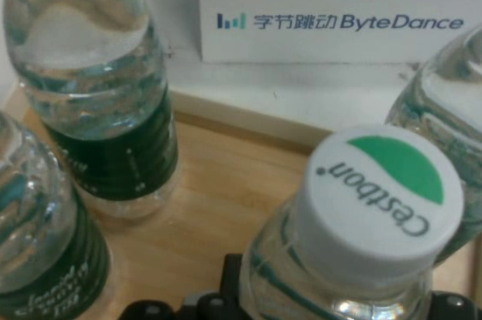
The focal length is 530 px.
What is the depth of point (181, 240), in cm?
30.2
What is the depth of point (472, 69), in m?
0.157
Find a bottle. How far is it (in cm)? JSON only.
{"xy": [83, 45], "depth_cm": 18.1}
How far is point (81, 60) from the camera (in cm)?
18.4
